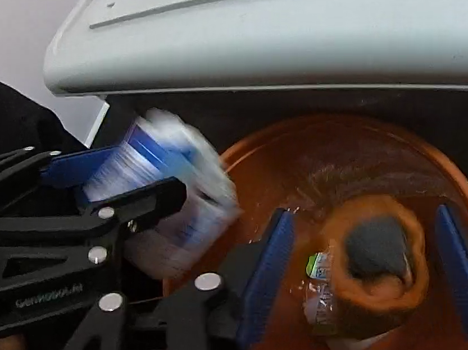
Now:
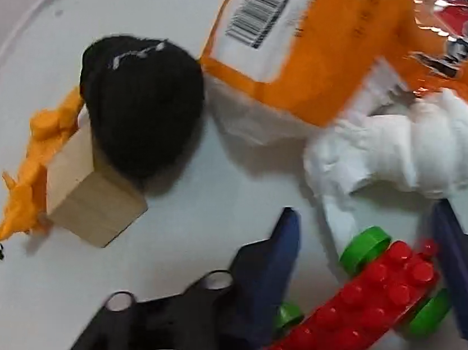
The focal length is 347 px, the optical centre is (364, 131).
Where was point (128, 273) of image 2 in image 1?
out of view
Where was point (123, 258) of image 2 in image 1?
out of view
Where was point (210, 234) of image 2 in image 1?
out of view
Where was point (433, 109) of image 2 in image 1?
out of view
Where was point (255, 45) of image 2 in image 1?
out of view
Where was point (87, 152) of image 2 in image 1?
out of view
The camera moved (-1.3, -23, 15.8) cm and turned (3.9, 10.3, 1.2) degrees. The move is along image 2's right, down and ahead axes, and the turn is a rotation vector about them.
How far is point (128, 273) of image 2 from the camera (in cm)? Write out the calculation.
In image 1: out of view, so can't triangulate
Estimated depth ≈ 11.0 cm
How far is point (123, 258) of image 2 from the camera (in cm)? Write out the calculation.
In image 1: out of view, so can't triangulate
Estimated depth ≈ 11.3 cm
